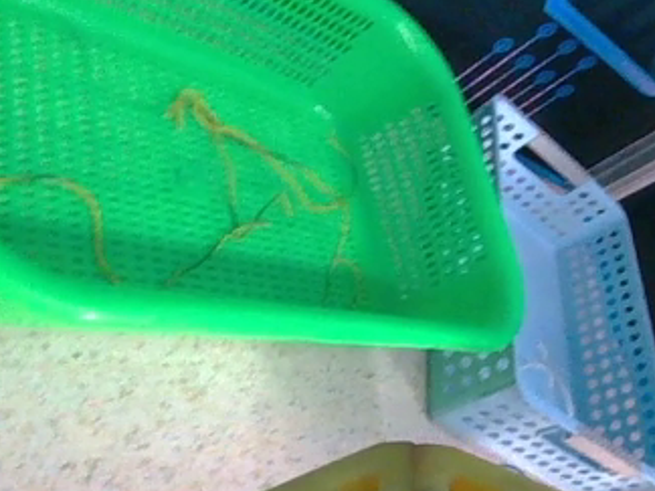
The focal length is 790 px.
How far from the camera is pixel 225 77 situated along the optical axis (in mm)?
540

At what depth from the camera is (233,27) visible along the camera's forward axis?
522mm

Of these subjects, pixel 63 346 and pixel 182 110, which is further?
pixel 182 110

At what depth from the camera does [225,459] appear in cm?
41.6

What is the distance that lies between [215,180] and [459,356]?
203 millimetres

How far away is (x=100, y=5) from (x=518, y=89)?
0.456 m

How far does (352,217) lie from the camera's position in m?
0.573

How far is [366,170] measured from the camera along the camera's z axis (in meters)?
0.591

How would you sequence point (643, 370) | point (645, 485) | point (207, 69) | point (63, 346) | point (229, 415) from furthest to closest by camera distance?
point (643, 370) → point (645, 485) → point (207, 69) → point (229, 415) → point (63, 346)

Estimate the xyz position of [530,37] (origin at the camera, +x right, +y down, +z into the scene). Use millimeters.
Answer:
(192, -197, 719)

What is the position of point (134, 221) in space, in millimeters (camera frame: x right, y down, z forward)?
(-103, -14, 435)

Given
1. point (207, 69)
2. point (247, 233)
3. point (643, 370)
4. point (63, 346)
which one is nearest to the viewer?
point (63, 346)

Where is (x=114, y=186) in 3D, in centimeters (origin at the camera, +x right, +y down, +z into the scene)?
(-11.4, -3.2, 43.6)

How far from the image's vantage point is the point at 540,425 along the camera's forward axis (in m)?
0.520

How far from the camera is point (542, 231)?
0.775 m

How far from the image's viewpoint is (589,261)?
2.483 ft

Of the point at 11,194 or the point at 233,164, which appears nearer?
the point at 11,194

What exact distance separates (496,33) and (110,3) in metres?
0.375

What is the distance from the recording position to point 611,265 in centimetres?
73.6

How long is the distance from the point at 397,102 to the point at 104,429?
323 millimetres

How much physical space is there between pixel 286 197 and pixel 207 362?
0.458ft

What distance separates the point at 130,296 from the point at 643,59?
0.644 m
